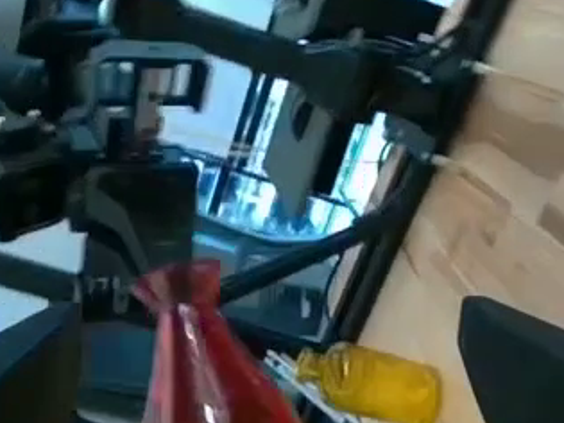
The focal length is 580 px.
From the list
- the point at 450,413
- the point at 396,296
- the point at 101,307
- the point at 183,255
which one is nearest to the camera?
the point at 183,255

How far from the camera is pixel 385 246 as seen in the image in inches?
29.48

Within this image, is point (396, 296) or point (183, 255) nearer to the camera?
point (183, 255)

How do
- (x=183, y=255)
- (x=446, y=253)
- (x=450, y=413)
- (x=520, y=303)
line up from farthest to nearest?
(x=446, y=253) → (x=450, y=413) → (x=520, y=303) → (x=183, y=255)

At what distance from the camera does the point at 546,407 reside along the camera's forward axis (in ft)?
0.280

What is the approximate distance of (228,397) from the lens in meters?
0.232

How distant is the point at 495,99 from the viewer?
62.0 cm

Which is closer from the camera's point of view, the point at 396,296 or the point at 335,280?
the point at 396,296

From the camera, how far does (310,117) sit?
3.855 ft

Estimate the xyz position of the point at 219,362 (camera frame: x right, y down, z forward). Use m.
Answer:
(-0.027, 0.063, 0.239)

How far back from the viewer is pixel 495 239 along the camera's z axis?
54.5 cm

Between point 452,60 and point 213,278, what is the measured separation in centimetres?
50.2

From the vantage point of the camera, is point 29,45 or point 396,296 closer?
point 29,45

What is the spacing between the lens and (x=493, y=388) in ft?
0.321

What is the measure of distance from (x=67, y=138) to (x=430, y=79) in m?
0.479

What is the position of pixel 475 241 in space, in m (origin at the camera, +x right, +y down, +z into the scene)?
(0.182, 0.029, 0.575)

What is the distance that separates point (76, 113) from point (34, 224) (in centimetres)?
7.2

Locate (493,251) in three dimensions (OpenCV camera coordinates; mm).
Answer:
(186, 36, 539)

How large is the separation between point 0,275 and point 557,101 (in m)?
0.644

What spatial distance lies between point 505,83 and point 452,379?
0.296 metres

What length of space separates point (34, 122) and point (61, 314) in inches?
9.82

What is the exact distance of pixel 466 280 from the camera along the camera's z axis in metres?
0.571

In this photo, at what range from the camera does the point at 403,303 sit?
68.7cm
